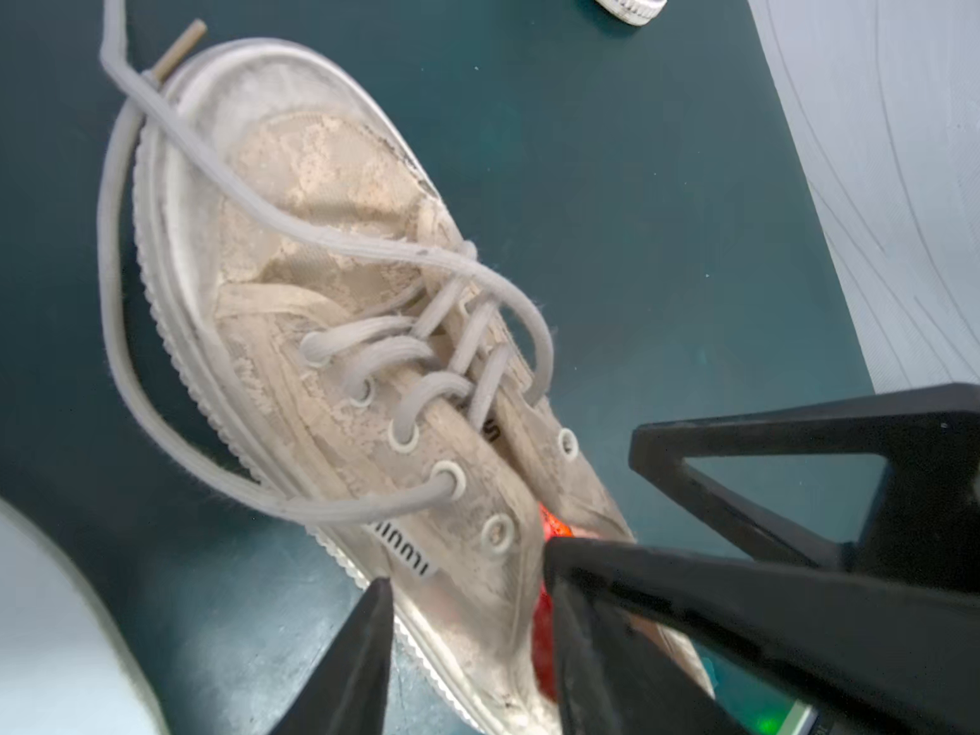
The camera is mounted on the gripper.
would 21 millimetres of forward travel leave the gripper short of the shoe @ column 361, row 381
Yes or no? Yes
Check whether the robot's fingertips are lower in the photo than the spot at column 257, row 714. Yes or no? No.
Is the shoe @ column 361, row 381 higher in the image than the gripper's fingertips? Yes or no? Yes.
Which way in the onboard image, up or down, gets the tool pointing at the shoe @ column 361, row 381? Up.
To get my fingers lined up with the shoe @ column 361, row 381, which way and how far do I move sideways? 30 millimetres to the left or so.
